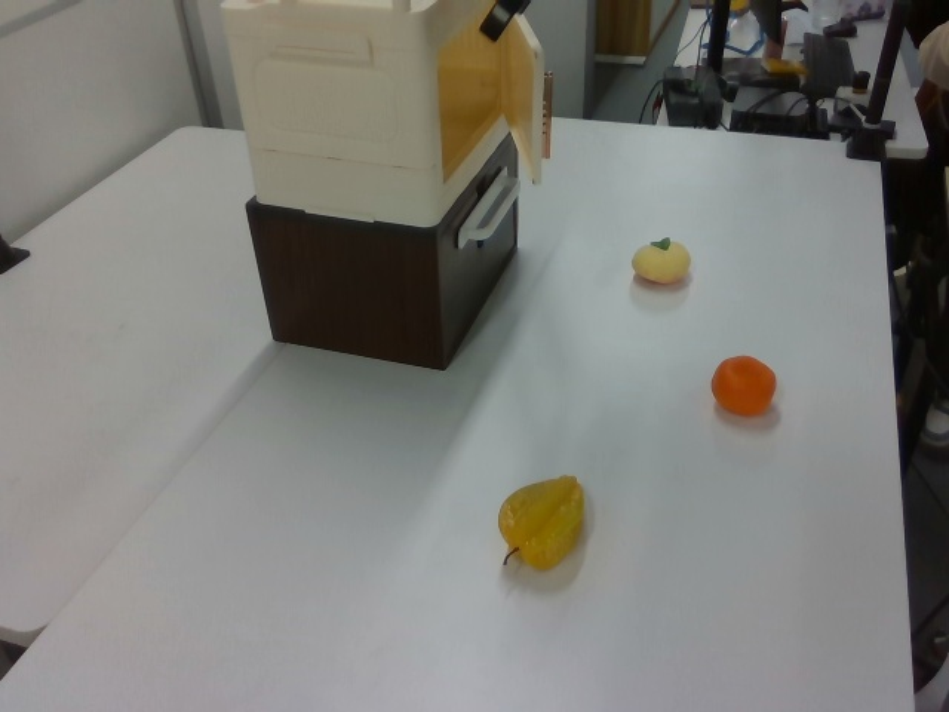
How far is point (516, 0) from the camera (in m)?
0.872
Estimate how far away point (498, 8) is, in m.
0.887
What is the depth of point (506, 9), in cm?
88.3
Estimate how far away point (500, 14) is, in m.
0.894
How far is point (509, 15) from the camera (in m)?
0.895
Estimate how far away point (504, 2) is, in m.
0.864
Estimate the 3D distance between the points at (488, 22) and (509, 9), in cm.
3.6
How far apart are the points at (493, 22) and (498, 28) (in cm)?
0.8
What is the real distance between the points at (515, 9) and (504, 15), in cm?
2.7
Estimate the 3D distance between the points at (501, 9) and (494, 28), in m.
0.021
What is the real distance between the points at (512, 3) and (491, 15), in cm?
3.5
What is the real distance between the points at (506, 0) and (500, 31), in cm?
4.7
